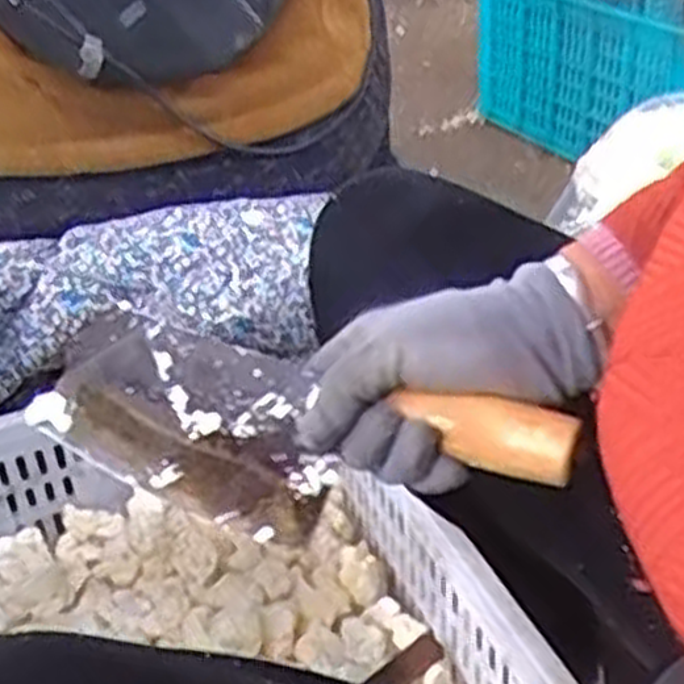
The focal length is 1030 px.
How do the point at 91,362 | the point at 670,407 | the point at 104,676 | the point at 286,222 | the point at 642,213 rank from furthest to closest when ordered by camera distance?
the point at 286,222 → the point at 91,362 → the point at 642,213 → the point at 104,676 → the point at 670,407

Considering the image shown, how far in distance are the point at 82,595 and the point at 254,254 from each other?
0.301 meters

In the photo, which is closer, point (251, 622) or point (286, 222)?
point (251, 622)

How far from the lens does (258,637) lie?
2.384ft

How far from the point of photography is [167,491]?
0.488m

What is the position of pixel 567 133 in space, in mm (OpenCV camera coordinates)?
(373, -345, 1713)

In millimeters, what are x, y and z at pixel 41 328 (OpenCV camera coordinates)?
(-226, -10, 765)

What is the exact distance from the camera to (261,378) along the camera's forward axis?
493 millimetres

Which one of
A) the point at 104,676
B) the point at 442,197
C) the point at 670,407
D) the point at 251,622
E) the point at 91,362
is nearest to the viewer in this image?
the point at 670,407

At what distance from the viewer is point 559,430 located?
1.415ft

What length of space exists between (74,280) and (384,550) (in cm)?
31.3

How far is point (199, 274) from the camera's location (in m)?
0.769

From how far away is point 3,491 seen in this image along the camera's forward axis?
0.840 m

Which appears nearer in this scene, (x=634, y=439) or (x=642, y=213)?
(x=634, y=439)

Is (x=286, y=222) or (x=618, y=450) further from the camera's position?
(x=286, y=222)

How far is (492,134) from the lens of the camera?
1.813m

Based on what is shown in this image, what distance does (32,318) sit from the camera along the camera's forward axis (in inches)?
30.31

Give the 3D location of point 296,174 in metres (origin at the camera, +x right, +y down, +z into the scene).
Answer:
(-0.038, -0.141, 0.863)

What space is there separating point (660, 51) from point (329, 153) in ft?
2.686

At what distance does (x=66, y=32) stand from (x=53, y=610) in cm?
44.3

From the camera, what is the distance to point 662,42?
150.8cm

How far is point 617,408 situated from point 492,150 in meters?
1.586

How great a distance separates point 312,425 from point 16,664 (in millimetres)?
176
